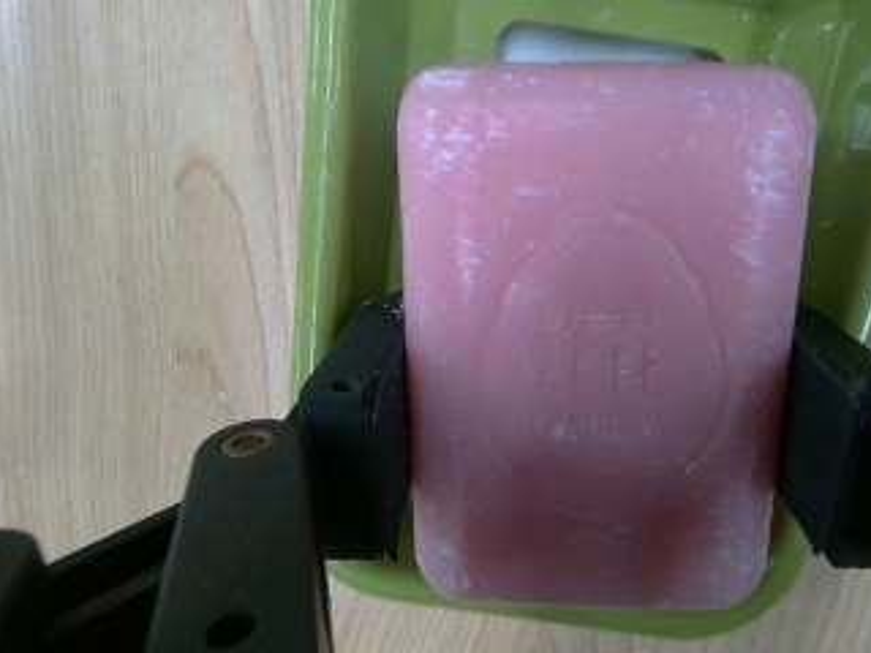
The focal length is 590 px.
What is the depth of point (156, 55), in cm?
12.0
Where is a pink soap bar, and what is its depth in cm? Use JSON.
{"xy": [605, 327], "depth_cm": 6.7}
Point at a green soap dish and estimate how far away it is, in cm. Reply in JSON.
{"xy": [341, 164], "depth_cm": 9.0}
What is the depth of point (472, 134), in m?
0.064
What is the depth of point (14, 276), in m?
0.132
